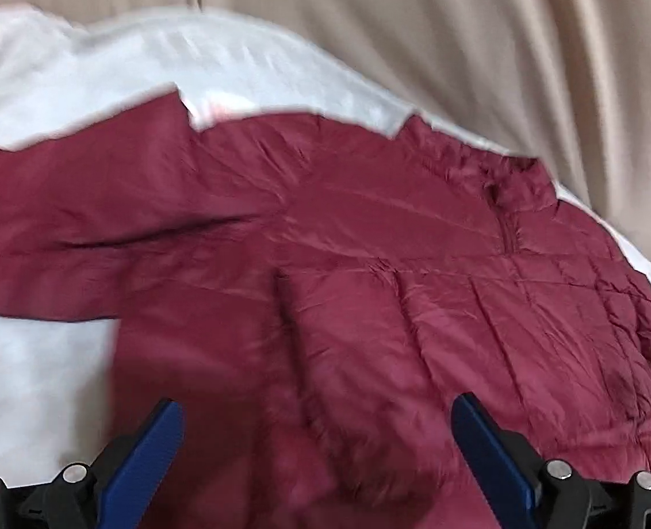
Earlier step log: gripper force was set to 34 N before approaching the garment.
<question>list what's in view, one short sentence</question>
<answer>A maroon jacket on a white covering, a beige draped fabric behind it, and two gripper fingers with blue pads.</answer>
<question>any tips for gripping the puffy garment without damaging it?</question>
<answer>Pinch a fold gently, don't snag the fabric.</answer>
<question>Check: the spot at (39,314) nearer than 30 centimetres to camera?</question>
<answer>Yes</answer>
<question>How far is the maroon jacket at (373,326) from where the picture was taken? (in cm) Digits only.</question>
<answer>20.0</answer>
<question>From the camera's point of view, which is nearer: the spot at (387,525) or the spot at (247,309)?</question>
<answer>spot at (387,525)</answer>
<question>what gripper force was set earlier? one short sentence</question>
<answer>The gripper force was set to 34 N.</answer>
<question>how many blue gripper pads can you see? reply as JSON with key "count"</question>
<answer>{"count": 2}</answer>
